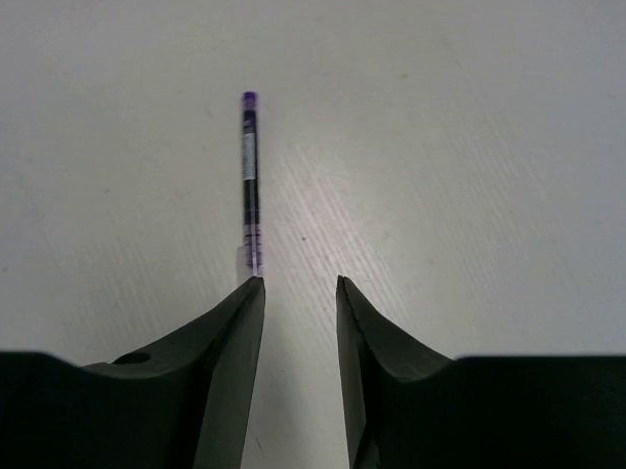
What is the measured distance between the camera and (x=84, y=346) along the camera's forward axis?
222mm

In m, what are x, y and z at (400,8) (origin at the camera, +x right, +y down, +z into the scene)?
(0.062, -0.160, 0.284)

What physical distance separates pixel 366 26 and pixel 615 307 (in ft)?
0.835

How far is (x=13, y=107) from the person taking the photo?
242 millimetres

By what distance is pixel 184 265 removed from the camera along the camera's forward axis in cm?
23.6

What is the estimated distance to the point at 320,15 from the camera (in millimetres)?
276

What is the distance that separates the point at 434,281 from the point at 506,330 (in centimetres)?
5.6

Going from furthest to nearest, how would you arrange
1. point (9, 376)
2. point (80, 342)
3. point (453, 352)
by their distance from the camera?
point (453, 352) > point (80, 342) > point (9, 376)

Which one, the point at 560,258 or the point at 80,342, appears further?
the point at 560,258

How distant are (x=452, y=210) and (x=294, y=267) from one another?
0.360 feet

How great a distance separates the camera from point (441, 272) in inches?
9.94

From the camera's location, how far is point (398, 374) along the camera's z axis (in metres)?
0.063

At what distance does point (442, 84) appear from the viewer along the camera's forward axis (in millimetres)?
277

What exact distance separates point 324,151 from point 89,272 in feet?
0.518

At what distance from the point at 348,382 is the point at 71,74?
258mm

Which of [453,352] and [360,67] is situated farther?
[360,67]

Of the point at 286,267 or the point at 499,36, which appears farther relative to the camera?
the point at 499,36

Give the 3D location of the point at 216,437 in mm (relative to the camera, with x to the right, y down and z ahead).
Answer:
(-19, 41, 80)

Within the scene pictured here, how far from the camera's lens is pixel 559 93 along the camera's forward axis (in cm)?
28.7

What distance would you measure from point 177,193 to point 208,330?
0.168 metres

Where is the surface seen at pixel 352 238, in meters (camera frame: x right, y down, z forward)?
(0.025, 0.002, 0.250)

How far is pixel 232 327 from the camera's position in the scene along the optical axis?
0.315ft

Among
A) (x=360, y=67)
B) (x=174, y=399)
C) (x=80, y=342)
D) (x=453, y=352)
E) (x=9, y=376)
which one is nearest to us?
(x=9, y=376)
